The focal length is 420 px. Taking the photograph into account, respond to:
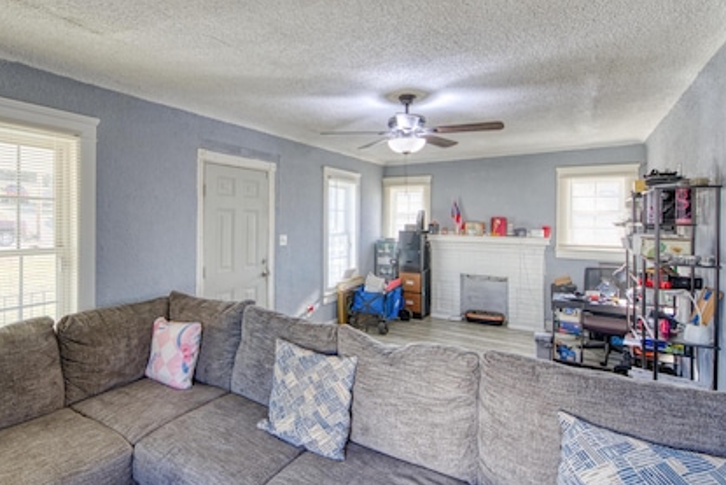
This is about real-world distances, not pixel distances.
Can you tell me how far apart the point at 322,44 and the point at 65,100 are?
1705 mm

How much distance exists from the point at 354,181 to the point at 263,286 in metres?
2.28

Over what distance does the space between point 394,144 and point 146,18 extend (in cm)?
200

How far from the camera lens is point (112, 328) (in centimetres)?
238

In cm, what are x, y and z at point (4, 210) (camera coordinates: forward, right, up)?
(214, -212, 18)

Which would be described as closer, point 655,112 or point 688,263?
point 688,263

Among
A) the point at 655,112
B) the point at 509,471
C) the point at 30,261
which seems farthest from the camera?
the point at 655,112

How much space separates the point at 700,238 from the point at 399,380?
212 centimetres

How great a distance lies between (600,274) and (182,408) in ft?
16.3

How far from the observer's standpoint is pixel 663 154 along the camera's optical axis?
13.7ft

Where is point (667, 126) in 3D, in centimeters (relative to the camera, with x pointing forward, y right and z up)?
(404, 250, 100)

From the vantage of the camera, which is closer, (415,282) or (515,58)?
(515,58)

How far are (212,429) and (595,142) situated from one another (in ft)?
17.2

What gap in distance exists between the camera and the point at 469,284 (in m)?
6.34

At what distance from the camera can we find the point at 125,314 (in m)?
2.52

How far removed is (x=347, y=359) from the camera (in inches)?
79.4

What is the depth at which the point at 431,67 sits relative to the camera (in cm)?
261

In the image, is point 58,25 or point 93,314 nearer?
point 58,25

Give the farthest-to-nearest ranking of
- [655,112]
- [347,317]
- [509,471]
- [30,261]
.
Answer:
[347,317] → [655,112] → [30,261] → [509,471]

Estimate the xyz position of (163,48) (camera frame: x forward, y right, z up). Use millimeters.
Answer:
(2091, -1095, 1061)

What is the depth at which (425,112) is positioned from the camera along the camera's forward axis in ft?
12.1

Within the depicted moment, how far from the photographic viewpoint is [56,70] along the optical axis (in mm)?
2284

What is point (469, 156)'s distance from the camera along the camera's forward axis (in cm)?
618
